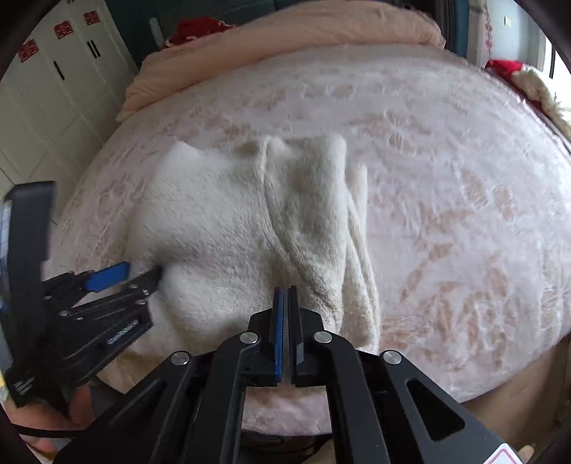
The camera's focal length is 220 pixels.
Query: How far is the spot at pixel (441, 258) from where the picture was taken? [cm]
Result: about 18.4 centimetres
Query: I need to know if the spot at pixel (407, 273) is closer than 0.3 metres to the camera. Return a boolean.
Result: true
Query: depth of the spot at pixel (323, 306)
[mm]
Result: about 144 millimetres
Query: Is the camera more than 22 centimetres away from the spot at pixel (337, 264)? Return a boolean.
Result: false
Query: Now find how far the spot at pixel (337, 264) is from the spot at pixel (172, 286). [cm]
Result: about 13.3 centimetres
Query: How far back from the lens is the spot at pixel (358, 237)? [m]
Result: about 0.186 metres
